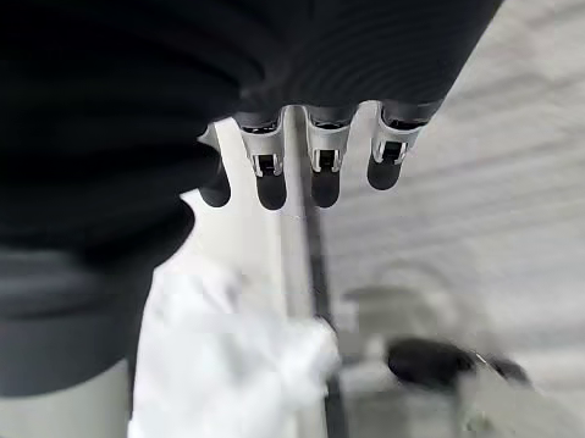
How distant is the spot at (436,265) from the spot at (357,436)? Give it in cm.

approx. 30.3 cm

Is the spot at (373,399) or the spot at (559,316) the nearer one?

the spot at (559,316)

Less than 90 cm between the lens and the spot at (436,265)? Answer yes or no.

yes

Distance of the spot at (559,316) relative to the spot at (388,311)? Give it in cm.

approx. 23.6 cm

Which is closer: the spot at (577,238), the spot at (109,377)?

the spot at (109,377)

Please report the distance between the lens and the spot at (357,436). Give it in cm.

approx. 62.3 cm

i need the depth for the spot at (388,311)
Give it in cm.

approx. 62.4 cm

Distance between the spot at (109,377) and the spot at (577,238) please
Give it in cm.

approx. 63.6 cm

